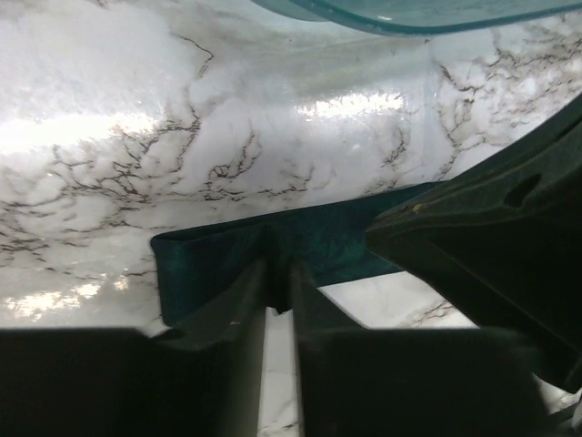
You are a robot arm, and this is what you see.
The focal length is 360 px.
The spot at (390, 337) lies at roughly 3.4 cm from the camera.
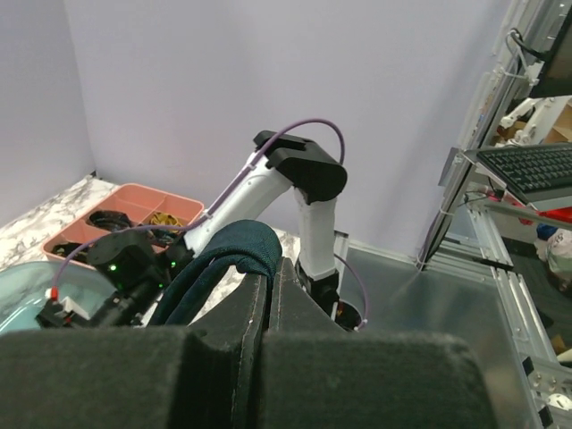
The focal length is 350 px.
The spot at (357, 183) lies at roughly 96.3 cm from the camera.
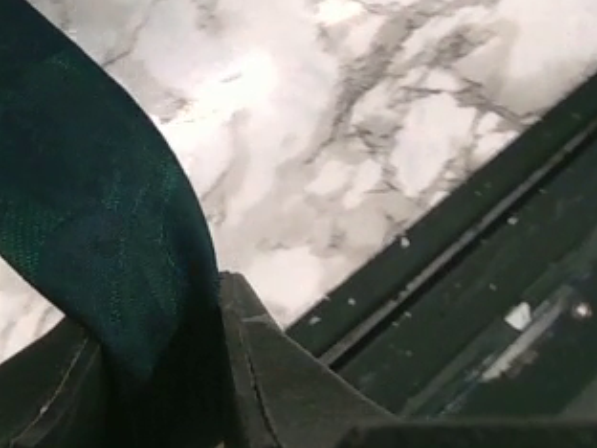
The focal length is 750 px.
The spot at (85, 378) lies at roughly 9.2 cm from the camera.
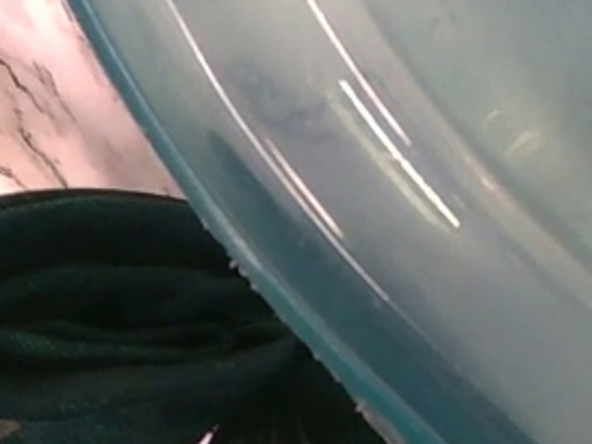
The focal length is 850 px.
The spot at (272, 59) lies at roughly 14.0 cm from the camera.
